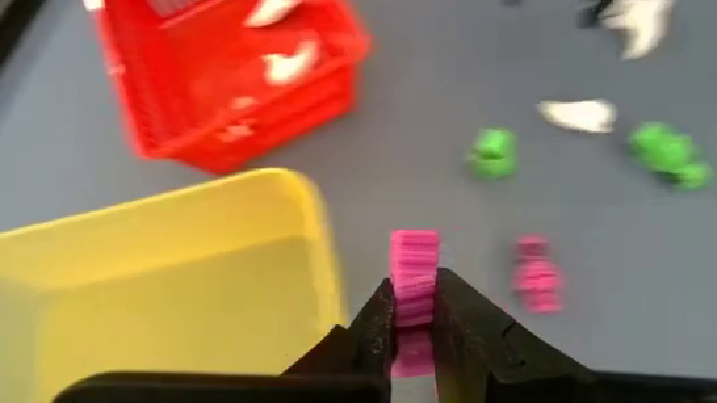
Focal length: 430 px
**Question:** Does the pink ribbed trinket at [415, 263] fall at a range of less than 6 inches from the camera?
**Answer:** yep

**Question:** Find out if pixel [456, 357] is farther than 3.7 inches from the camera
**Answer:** nope

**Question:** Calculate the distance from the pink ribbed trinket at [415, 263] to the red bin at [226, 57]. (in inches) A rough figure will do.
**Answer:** Around 9 inches.

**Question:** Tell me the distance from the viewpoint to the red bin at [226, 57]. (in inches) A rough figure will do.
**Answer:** Looks like 11 inches.

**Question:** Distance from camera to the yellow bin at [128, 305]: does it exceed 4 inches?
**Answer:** yep

